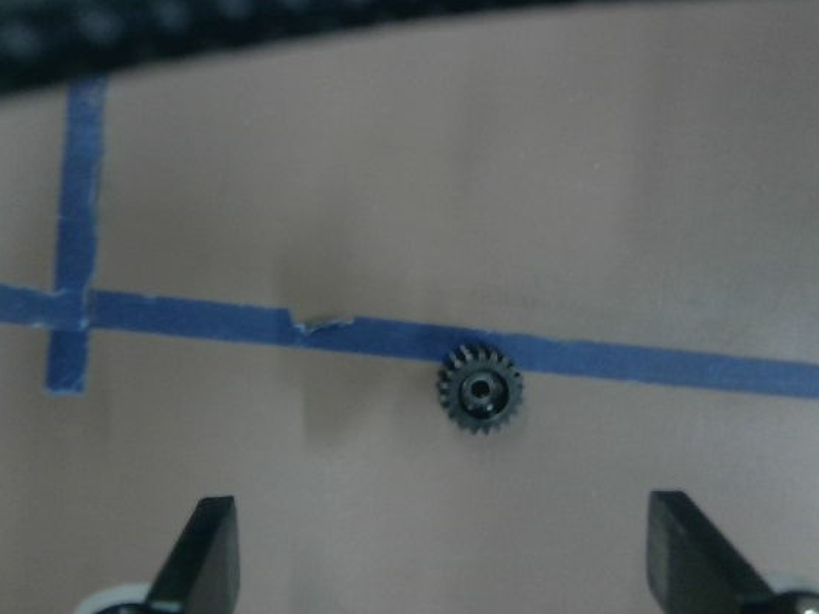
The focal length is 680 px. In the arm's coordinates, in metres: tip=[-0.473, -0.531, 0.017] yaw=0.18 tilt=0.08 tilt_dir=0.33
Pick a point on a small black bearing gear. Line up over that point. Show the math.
Small black bearing gear: at (480, 380)
Spot straight below the gripper: (425, 468)
Error right in the picture ~ 0.015 m
Error up in the picture ~ 0.025 m
Picture right, in the arm's axes = (cos(yaw), sin(yaw)) = (cos(0.18), sin(0.18)) = (0.984, 0.179)
Picture up, in the arm's axes = (-sin(yaw), cos(yaw)) = (-0.179, 0.984)
Move = error right * picture right + error up * picture up = 0.015 * (0.984, 0.179) + 0.025 * (-0.179, 0.984) = (0.010, 0.027) m
Target = tip + move = (-0.473, -0.531) + (0.010, 0.027) = (-0.463, -0.504) m
Distance to move = sqrt(0.010**2 + 0.027**2) = 0.029 m
Lined up already (within 0.02 m)? 0.029 >= 0.02, so no
